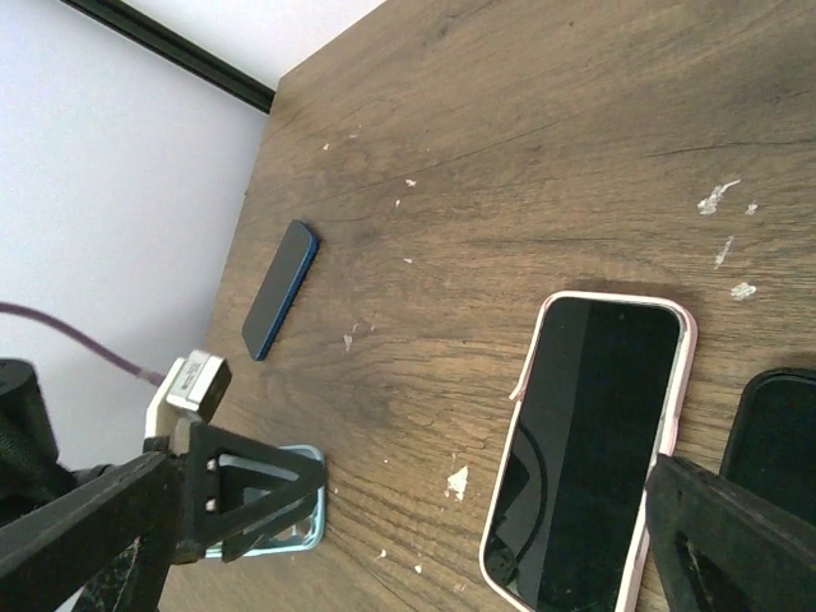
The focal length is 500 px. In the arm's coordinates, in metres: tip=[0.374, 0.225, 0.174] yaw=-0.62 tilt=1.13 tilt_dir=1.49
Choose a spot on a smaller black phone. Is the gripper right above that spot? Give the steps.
Smaller black phone: at (769, 459)
Where the gripper would land: (713, 518)
Error right in the image ≈ 0.026 m
Error up in the image ≈ 0.017 m
Image right, in the arm's axes = (cos(yaw), sin(yaw)) = (cos(-0.62), sin(-0.62)) = (0.814, -0.581)
Image up, in the arm's axes = (-sin(yaw), cos(yaw)) = (0.581, 0.814)
Move = error right × image right + error up × image up = 0.026 × (0.814, -0.581) + 0.017 × (0.581, 0.814) = (0.031, -0.001) m
Goal = tip + move = (0.374, 0.225) + (0.031, -0.001) = (0.405, 0.224) m
Distance to move = √(0.031² + (-0.001)²) = 0.031 m
Lined up (within 0.02 m)? 0.031 ≥ 0.02, so no
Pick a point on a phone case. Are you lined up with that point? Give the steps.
Phone case: at (667, 430)
Where the gripper would land: (713, 518)
Error right in the image ≈ -0.005 m
Error up in the image ≈ 0.032 m
Image right, in the arm's axes = (cos(yaw), sin(yaw)) = (cos(-0.62), sin(-0.62)) = (0.814, -0.581)
Image up, in the arm's axes = (-sin(yaw), cos(yaw)) = (0.581, 0.814)
Move = error right × image right + error up × image up = -0.005 × (0.814, -0.581) + 0.032 × (0.581, 0.814) = (0.015, 0.029) m
Goal = tip + move = (0.374, 0.225) + (0.015, 0.029) = (0.389, 0.254) m
Distance to move = √(0.015² + 0.029²) = 0.033 m
Lined up (within 0.02 m)? 0.033 ≥ 0.02, so no
